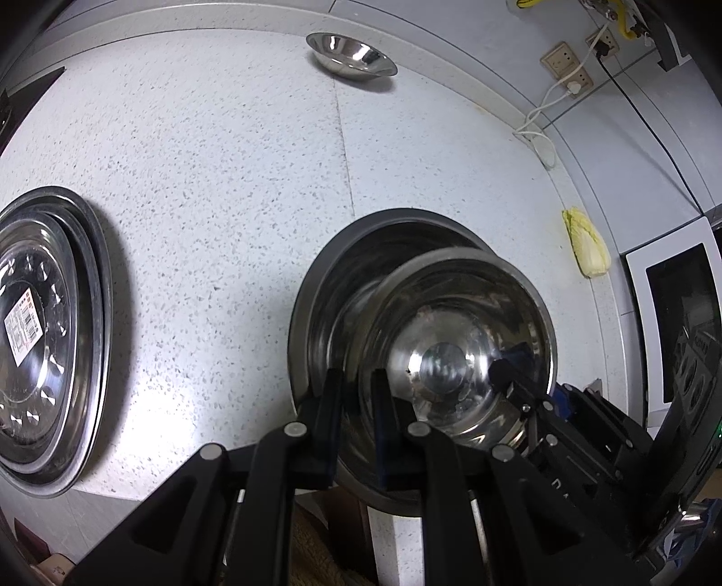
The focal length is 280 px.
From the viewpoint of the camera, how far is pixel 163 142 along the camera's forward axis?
0.488 feet

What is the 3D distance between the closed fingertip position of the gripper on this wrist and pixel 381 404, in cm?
3.8

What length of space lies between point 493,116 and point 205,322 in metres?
0.640

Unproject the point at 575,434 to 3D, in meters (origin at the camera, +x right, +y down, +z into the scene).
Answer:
(0.116, 0.070, 0.101)

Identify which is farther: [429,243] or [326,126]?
[326,126]

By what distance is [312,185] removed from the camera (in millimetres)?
192

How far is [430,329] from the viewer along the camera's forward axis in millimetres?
153

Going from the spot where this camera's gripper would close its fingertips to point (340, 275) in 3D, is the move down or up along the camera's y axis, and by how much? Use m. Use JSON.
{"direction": "up", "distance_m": 0.049}

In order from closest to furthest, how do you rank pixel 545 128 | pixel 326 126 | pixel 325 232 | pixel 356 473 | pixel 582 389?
1. pixel 356 473
2. pixel 325 232
3. pixel 326 126
4. pixel 582 389
5. pixel 545 128

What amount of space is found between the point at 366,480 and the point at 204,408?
0.300 ft

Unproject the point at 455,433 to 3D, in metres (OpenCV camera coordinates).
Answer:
(0.058, 0.077, 0.144)

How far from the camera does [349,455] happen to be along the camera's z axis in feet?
0.352

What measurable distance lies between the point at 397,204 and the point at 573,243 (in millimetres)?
430

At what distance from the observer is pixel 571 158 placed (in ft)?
1.416

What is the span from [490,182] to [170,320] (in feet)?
1.239

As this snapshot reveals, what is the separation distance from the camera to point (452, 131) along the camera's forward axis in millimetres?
318

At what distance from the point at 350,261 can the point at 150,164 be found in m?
0.168

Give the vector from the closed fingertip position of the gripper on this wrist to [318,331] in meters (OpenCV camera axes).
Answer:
(-0.019, -0.022, 0.002)

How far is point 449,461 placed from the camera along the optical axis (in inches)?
2.42

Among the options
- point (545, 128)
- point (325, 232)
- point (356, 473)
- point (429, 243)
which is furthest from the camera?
point (545, 128)

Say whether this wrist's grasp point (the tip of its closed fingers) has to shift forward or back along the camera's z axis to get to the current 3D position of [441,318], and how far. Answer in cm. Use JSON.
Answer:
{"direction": "forward", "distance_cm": 2.4}

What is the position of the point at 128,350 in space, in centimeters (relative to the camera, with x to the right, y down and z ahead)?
(-12.7, 2.6, 11.3)

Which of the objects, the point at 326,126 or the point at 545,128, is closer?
the point at 326,126

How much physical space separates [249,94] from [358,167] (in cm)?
13.6

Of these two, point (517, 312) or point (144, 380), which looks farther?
point (517, 312)

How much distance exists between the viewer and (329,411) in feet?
0.286

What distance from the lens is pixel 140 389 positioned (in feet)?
0.364
